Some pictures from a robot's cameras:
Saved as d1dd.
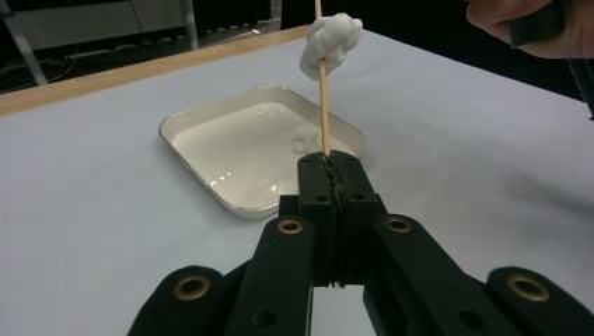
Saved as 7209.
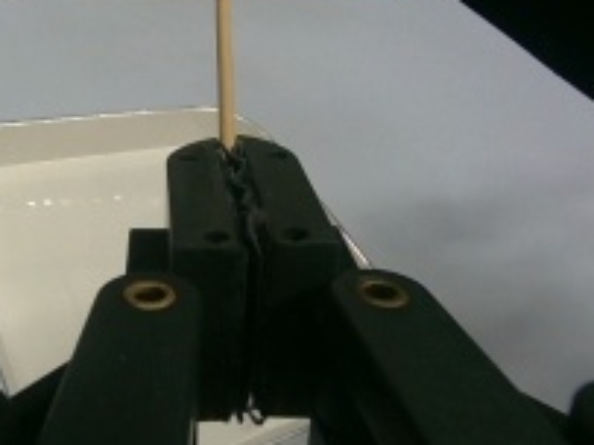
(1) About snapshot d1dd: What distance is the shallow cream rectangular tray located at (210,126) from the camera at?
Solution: 309 millimetres
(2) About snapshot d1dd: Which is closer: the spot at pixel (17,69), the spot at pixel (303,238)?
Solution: the spot at pixel (303,238)
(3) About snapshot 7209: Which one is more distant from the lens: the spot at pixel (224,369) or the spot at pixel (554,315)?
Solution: the spot at pixel (554,315)
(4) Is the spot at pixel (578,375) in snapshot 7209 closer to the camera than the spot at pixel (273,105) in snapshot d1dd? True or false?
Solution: true
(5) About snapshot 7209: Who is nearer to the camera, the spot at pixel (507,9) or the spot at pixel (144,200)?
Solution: the spot at pixel (144,200)
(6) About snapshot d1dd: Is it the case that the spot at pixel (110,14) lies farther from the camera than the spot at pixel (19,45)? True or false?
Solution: true
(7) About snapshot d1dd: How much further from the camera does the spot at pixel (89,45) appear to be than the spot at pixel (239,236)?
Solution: 1479 millimetres
